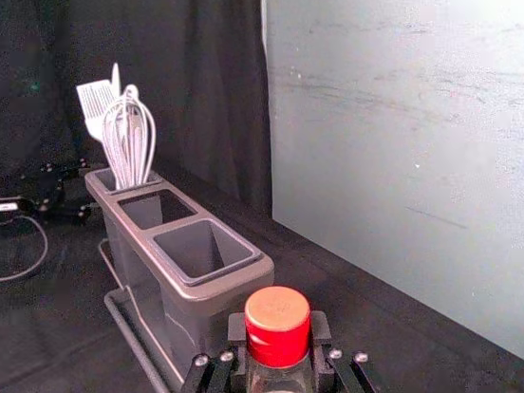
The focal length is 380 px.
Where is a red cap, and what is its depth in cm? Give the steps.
Pixel: (278, 316)
Edges: (277, 286), (277, 368)
Size in the image = 368 − 286 = 82 px
Actual size ≈ 3.1 cm
Distance from the camera = focal length × actual size / size in the image = 380 × 3.1 / 82 = 14.4 cm
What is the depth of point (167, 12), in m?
0.856
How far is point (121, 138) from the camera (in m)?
0.342
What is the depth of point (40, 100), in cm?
80.0
